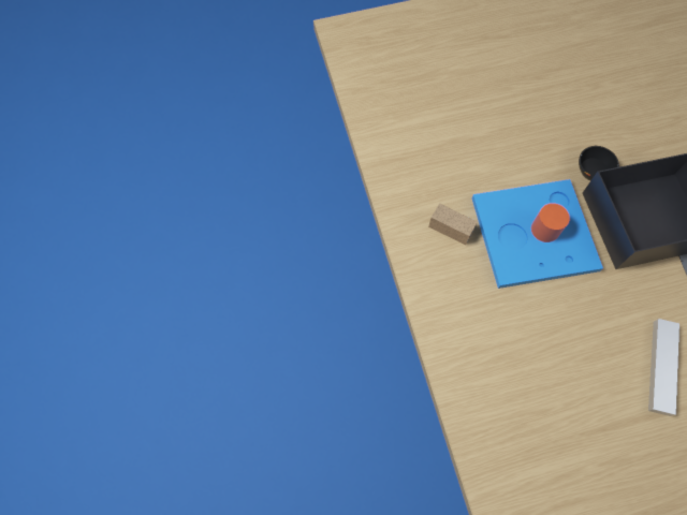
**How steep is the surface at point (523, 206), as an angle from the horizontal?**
0 deg

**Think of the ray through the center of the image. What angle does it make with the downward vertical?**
23 deg

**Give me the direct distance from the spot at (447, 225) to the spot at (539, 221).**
14.4 centimeters

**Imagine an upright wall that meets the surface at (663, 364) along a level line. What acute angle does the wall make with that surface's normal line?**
0 deg

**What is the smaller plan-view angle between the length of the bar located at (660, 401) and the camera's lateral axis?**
75 deg

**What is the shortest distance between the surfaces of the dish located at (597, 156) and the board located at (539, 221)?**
2.4 centimeters

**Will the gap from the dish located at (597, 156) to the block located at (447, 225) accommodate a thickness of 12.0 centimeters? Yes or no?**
yes

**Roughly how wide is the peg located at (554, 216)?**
4.7 centimeters

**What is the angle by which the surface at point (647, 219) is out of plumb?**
90 deg

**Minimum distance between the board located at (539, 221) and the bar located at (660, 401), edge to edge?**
10.9 centimeters

